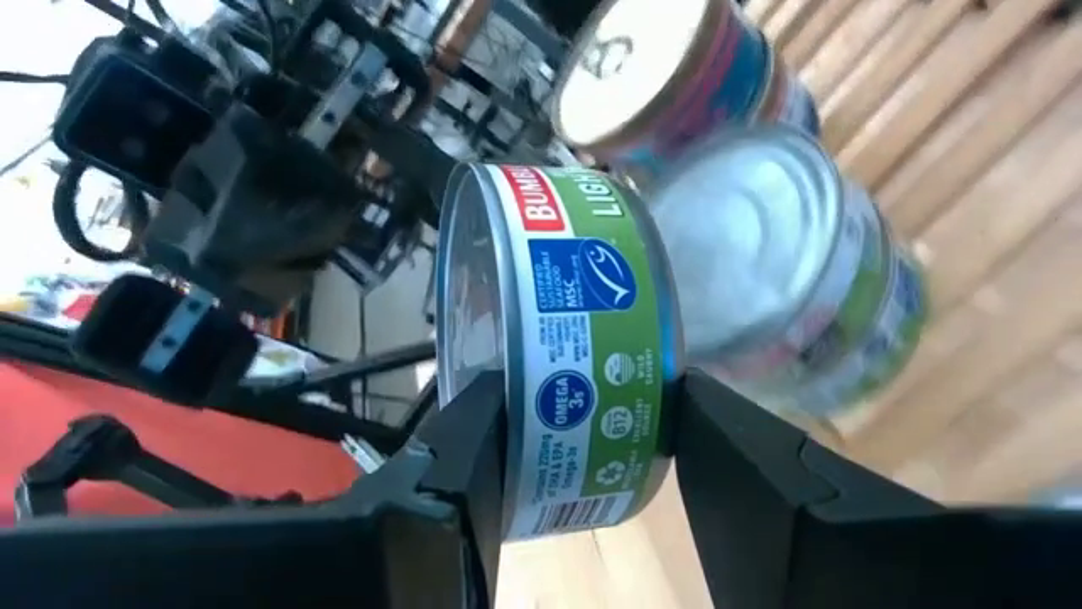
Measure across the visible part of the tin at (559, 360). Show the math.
Physical span ~ 7.0 cm
Edges: (559, 170), (559, 532)
Apparent span = 532 - 170 = 362 px
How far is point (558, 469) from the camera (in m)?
0.10
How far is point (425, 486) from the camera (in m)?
0.06
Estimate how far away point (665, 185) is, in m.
0.21
